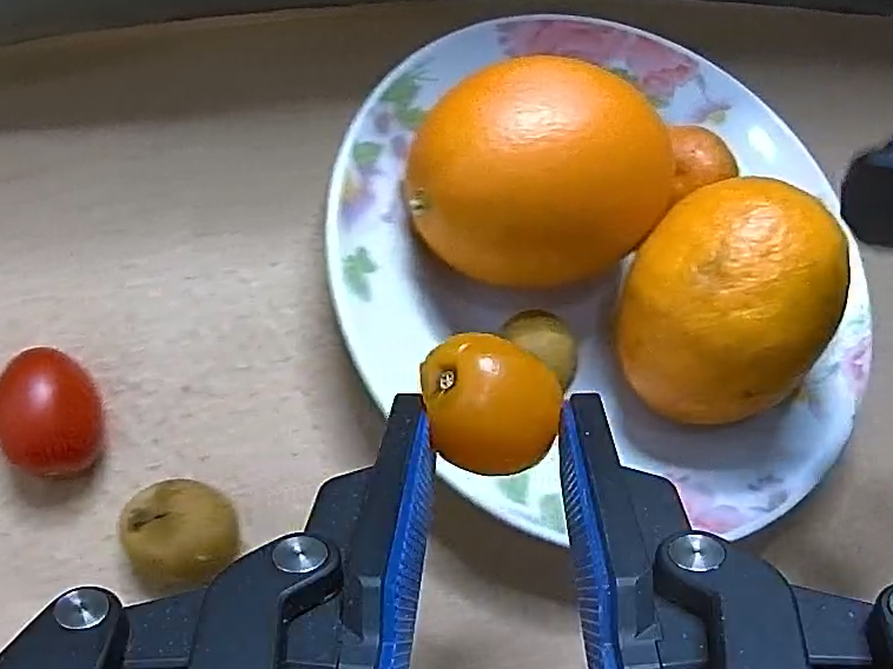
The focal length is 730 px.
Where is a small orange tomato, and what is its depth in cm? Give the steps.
Location: (491, 417)
Edges: (491, 335), (491, 476)
Span in pixels = 476 − 335 = 141 px
True span ≈ 2.4 cm
Distance from the camera = focal length × true span ÷ span in pixels = 730 × 2.4 ÷ 141 = 12.4 cm
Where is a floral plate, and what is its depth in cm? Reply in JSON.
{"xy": [370, 200], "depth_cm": 20.0}
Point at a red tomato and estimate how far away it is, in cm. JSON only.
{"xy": [45, 411], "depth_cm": 14.7}
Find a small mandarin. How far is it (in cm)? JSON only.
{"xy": [702, 159], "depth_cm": 22.7}
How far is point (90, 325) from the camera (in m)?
0.18
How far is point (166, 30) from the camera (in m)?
0.23
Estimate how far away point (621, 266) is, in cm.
23.7
